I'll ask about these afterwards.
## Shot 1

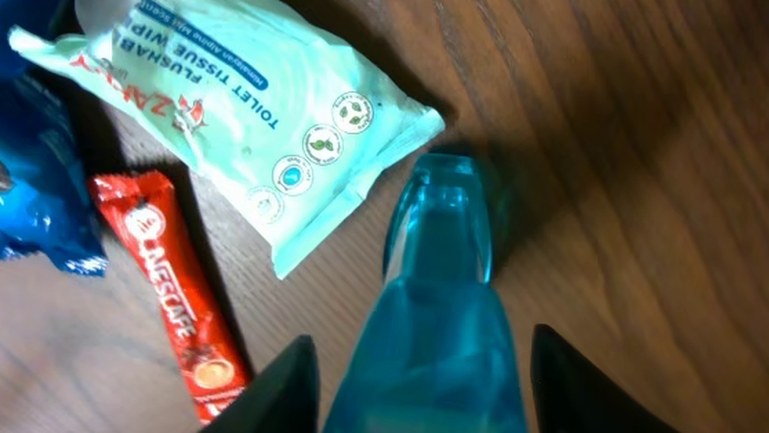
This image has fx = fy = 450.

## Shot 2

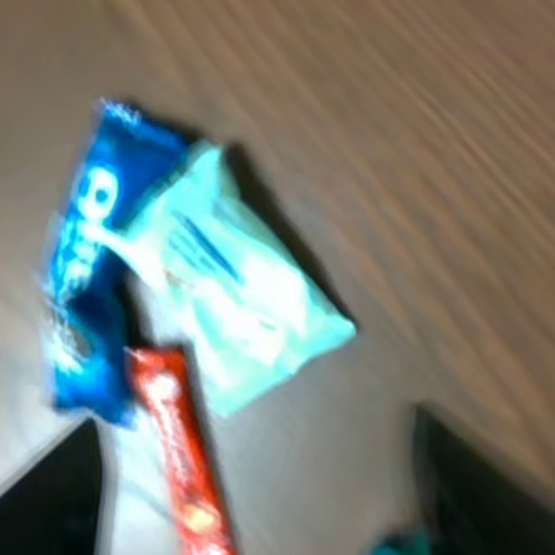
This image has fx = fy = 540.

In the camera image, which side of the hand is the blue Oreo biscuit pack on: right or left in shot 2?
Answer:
left
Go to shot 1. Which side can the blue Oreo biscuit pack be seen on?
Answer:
left
